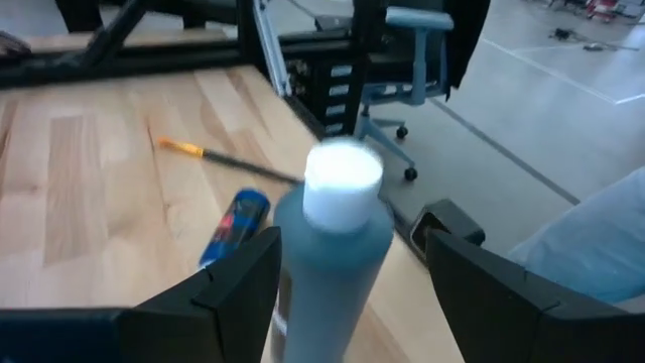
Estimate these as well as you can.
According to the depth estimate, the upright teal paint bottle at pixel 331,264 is 11.9 cm from the camera.
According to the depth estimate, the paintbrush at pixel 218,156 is 35.1 cm from the camera.
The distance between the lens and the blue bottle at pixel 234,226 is 25.0 cm.
